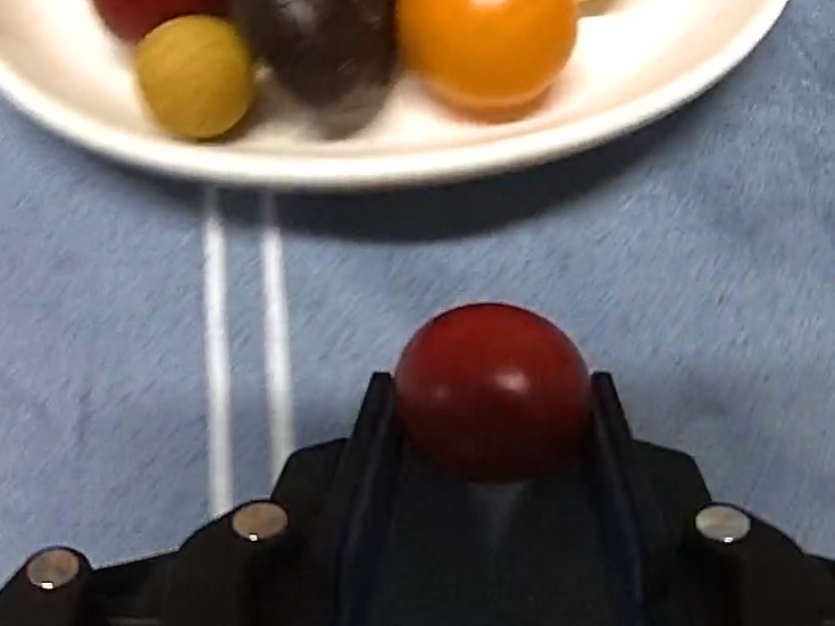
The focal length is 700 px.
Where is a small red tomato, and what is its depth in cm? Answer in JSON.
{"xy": [494, 384], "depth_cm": 10.3}
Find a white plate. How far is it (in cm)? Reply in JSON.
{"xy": [728, 26], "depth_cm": 15.0}
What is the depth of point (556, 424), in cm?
10.5
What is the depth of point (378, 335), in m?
0.14
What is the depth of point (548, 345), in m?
0.11
